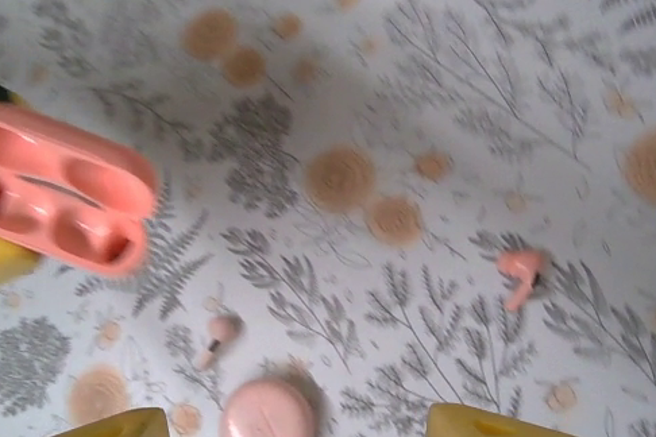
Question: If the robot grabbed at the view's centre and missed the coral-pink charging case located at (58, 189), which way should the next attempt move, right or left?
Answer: Left.

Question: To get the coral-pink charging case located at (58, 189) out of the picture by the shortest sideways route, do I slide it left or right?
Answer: Left.

